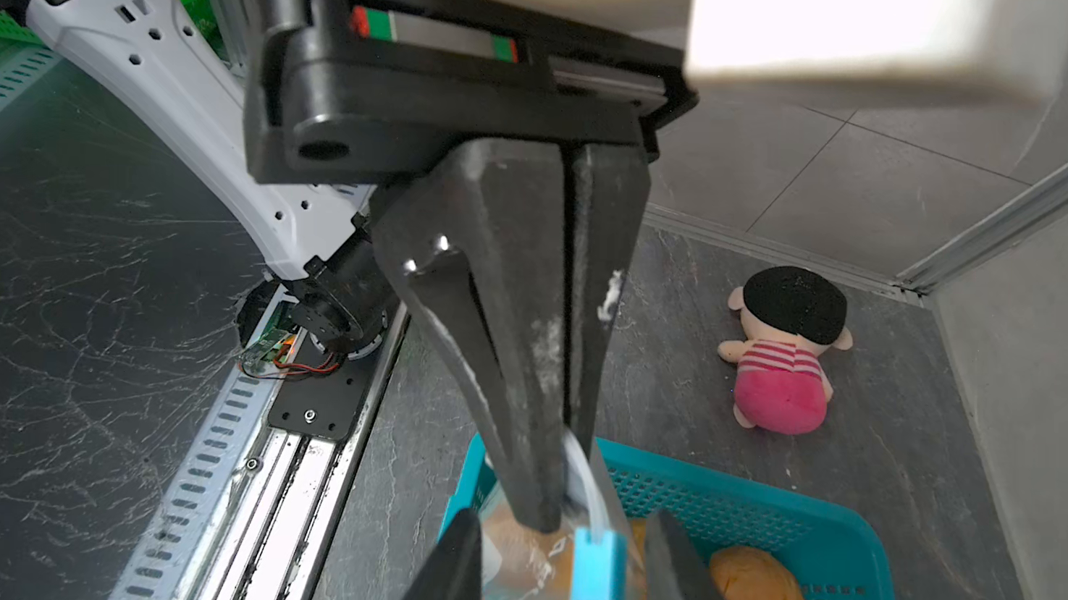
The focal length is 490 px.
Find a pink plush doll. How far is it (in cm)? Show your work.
Pixel: (791, 305)
Opposite edges: (767, 428), (802, 268)
Span in the image = √((802 - 767)² + (428 - 268)²) = 164 px
Physical span ≈ 17.3 cm
Depth = focal length · physical span / span in the image = 490 · 17.3 / 164 = 51.7 cm
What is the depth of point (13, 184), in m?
0.474
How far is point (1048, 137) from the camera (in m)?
0.566
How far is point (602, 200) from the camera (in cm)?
10.9
